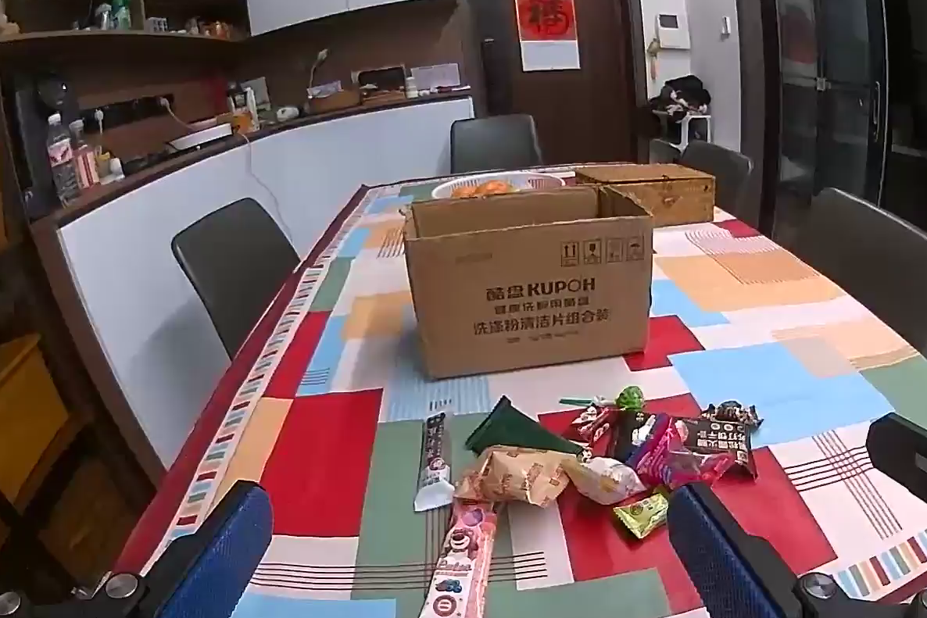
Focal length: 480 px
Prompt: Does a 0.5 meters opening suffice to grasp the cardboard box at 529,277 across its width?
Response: yes

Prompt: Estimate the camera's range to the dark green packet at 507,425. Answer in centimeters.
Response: 39.4 centimeters from the camera.

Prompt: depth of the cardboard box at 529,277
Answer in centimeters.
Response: Estimated at 43.4 centimeters.

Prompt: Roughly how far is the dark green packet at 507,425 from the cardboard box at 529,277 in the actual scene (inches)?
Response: Close to 5.4 inches.

